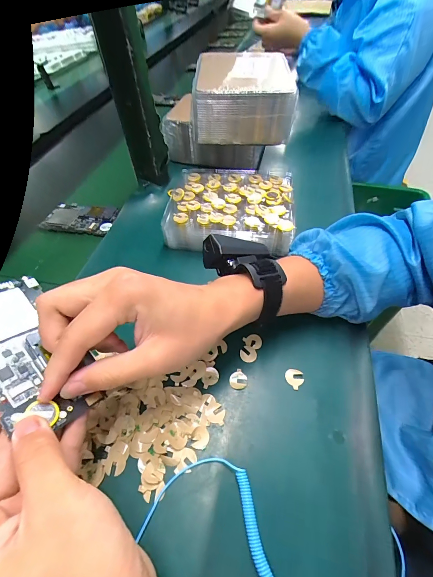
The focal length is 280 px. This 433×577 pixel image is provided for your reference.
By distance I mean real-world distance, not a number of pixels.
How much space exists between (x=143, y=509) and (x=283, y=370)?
0.165 m

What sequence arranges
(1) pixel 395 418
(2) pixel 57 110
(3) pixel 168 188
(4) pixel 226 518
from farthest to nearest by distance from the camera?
(2) pixel 57 110 → (3) pixel 168 188 → (1) pixel 395 418 → (4) pixel 226 518

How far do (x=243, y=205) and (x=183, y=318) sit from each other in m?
0.234

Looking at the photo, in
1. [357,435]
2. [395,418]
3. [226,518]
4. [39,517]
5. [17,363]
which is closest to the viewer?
[39,517]

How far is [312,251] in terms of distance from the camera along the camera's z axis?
286 millimetres

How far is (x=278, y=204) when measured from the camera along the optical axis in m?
0.380

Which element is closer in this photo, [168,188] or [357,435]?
[357,435]

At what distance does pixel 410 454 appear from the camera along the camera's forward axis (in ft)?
1.179

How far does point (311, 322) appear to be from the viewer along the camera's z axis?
12.47 inches

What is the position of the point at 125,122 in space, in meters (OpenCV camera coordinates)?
(-0.131, -0.241, 0.409)

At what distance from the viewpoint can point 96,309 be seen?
0.602 feet

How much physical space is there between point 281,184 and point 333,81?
0.375 metres

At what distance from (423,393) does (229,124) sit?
0.466 metres

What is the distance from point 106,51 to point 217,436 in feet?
1.459

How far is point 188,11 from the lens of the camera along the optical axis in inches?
57.16

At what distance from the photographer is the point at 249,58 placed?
0.437 m

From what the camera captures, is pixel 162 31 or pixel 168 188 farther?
pixel 162 31

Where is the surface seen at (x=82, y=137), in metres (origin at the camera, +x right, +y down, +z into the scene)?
(-0.420, -0.474, 0.889)

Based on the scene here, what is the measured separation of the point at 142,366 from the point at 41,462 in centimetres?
7.3

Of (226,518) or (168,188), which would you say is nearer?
(226,518)

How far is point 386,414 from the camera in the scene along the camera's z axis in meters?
0.398

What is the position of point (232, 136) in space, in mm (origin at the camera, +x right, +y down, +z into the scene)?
(24, -226, 421)

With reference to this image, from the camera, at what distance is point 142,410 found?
26.1 cm
